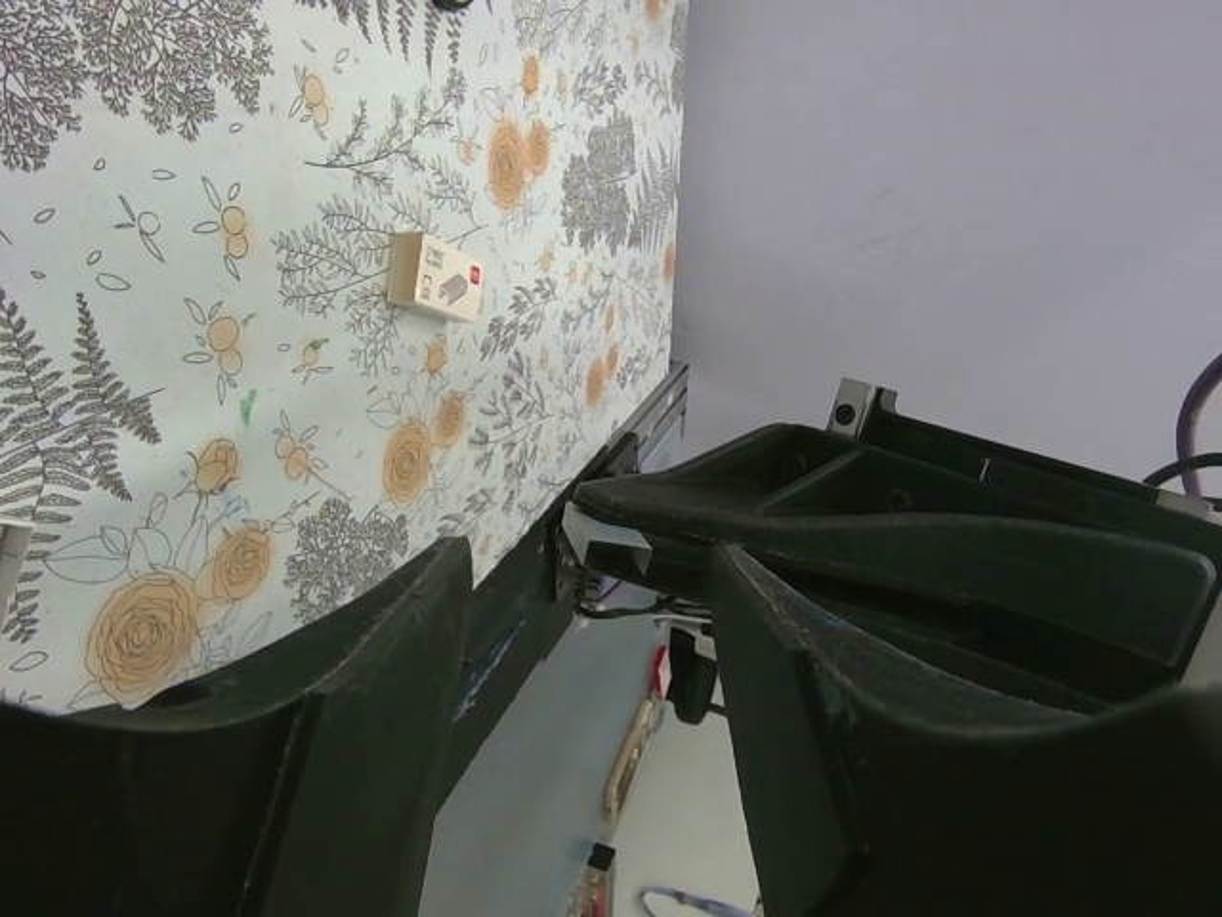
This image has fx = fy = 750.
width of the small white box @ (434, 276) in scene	0.031 m.
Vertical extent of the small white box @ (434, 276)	0.017 m.
